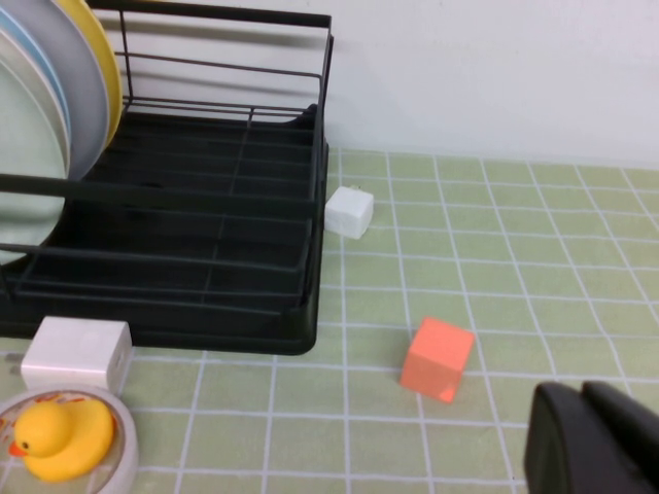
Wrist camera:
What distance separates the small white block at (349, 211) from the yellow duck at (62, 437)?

about 0.295 m

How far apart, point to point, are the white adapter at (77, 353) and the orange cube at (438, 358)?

about 0.235 m

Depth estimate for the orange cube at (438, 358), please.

about 0.416 m

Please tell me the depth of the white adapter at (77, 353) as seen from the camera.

about 0.406 m

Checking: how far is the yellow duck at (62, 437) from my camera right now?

about 0.354 m

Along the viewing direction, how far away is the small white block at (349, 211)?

about 0.549 m

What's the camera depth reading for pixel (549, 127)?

about 0.676 m

